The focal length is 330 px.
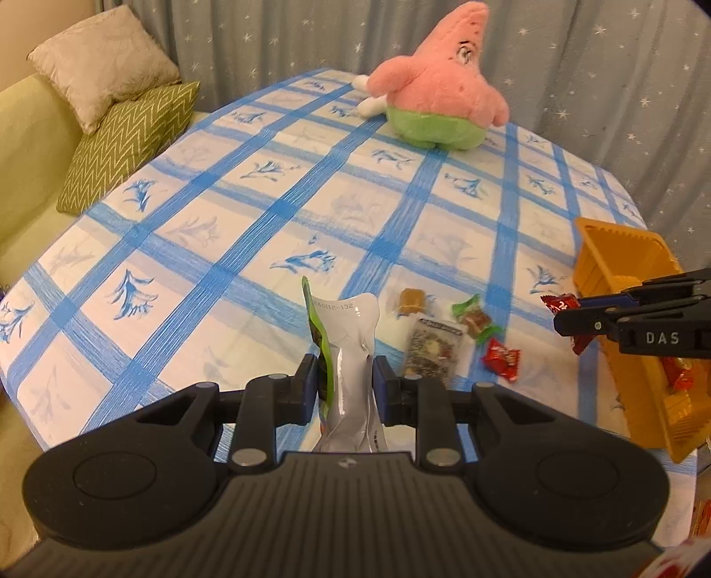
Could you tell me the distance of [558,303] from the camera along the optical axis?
0.209m

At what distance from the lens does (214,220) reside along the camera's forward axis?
323 mm

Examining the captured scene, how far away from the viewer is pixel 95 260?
271 millimetres

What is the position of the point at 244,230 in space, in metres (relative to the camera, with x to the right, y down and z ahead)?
(-0.102, -0.051, 0.318)

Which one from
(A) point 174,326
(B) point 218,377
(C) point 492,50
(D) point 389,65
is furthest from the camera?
(C) point 492,50

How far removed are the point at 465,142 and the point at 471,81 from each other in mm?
99

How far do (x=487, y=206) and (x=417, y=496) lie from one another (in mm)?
400

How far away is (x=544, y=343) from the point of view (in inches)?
10.64

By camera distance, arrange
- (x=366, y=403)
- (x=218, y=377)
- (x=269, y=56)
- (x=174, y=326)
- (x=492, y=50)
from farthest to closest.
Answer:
1. (x=269, y=56)
2. (x=492, y=50)
3. (x=174, y=326)
4. (x=218, y=377)
5. (x=366, y=403)

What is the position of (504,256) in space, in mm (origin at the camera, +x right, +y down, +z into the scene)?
(174, -28, 338)

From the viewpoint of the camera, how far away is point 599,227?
11.46 inches

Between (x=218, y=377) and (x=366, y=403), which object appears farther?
(x=218, y=377)

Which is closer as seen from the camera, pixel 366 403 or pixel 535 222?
pixel 366 403

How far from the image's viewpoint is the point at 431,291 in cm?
29.6

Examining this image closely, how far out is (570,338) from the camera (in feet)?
0.905

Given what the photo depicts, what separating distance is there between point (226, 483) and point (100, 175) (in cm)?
95.1

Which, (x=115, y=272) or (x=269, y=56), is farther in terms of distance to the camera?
(x=269, y=56)

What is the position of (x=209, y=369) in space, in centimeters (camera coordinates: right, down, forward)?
(-10.1, 6.5, 22.5)

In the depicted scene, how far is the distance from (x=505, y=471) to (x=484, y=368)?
0.216 meters

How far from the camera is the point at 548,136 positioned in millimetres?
666

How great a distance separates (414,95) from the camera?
389 millimetres

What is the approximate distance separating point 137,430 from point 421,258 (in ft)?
0.959

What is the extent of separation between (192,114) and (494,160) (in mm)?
858
